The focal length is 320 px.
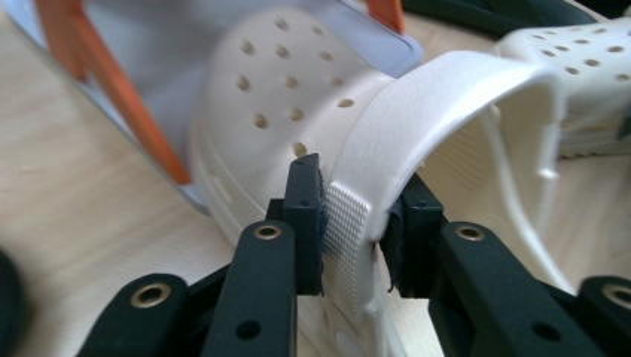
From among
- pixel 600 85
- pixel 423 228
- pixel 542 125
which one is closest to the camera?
pixel 423 228

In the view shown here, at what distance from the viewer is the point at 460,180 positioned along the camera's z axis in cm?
16.3

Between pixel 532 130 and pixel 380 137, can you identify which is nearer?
pixel 380 137

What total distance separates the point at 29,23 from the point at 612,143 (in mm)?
454

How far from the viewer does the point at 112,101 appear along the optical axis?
17.0 cm

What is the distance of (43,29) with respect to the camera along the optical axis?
0.607ft

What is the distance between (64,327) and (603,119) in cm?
34.8

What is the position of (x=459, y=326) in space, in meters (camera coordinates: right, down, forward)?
(0.031, 0.031, 0.067)

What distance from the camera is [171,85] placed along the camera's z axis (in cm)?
22.4

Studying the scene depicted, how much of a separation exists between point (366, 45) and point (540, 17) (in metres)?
0.19

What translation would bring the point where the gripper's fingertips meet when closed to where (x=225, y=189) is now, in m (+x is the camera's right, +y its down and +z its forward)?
(-0.055, -0.001, 0.048)

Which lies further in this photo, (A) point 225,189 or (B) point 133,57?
(B) point 133,57

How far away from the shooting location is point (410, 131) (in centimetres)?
8.5

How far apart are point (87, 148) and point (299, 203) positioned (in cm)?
18.2

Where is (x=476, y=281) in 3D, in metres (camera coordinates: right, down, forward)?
(0.029, 0.019, 0.058)

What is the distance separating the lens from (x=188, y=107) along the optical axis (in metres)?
0.22

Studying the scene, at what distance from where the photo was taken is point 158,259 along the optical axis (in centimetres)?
17.0

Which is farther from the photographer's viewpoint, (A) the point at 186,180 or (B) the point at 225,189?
(A) the point at 186,180

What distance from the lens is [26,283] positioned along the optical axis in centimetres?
15.4

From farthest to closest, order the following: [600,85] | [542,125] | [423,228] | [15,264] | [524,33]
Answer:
1. [524,33]
2. [600,85]
3. [15,264]
4. [542,125]
5. [423,228]

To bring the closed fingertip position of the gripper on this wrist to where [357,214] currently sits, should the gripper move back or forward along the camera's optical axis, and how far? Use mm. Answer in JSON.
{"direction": "back", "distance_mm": 27}

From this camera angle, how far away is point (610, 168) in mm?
262

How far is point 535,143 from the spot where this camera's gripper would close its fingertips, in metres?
0.08

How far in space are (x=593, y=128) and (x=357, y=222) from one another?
24.8 cm

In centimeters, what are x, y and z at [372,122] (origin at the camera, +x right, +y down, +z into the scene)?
(1.7, -1.6, 9.2)

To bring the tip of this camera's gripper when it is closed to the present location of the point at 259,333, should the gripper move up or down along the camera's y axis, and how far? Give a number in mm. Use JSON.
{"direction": "down", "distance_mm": 17}
